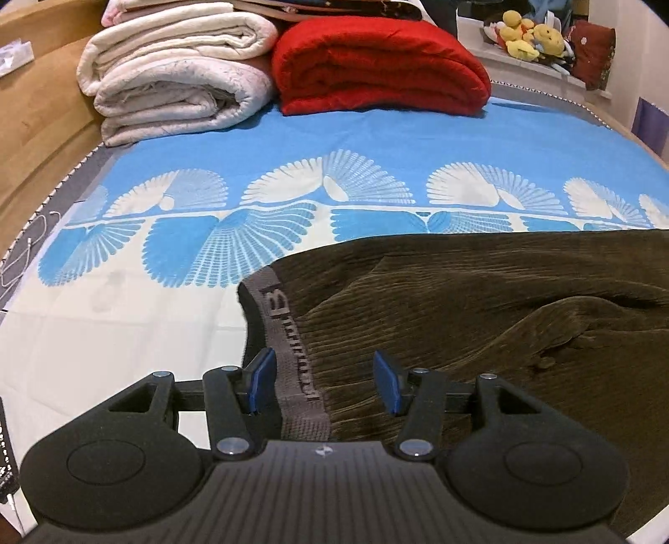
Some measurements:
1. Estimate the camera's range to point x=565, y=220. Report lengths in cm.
Roughly 42.2 cm.
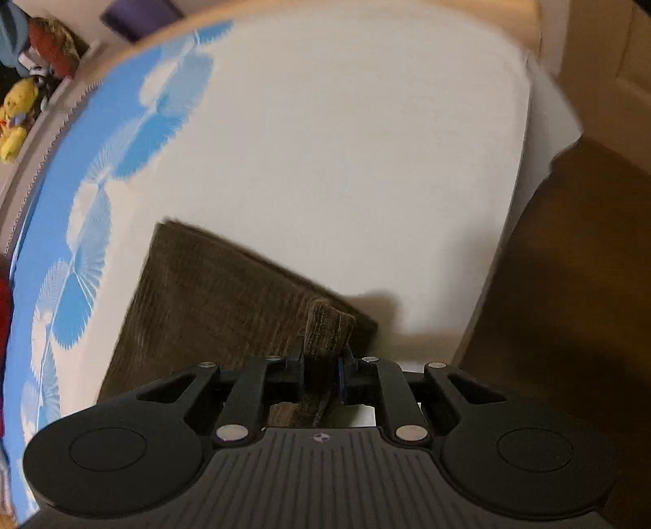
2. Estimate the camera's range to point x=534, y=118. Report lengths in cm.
Roughly 16.8 cm.
